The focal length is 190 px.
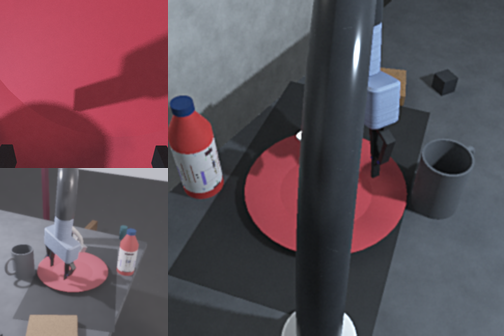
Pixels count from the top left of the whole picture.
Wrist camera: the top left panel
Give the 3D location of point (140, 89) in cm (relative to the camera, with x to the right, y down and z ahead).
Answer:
(3.0, 0.3, 9.9)

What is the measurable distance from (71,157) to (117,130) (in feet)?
0.12

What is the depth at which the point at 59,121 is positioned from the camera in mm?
120

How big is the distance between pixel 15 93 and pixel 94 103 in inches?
1.93

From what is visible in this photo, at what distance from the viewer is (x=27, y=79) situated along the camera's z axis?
11.2 centimetres

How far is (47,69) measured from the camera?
0.11 m

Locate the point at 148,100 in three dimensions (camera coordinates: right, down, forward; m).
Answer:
(0.035, 0.009, 0.101)

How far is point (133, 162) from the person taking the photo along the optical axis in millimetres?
114

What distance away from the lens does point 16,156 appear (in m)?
0.13

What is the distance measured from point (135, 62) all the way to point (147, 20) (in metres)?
0.02

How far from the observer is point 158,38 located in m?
0.09

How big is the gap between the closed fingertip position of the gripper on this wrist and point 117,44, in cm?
5.6

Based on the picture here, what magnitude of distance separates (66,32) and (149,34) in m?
0.04

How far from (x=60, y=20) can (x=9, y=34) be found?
30mm

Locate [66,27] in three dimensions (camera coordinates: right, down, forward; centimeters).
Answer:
(-0.9, -2.8, 9.4)

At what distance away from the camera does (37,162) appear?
128mm

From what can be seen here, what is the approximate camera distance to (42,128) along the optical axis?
0.12m

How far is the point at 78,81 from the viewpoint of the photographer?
105mm

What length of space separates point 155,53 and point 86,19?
0.04 m
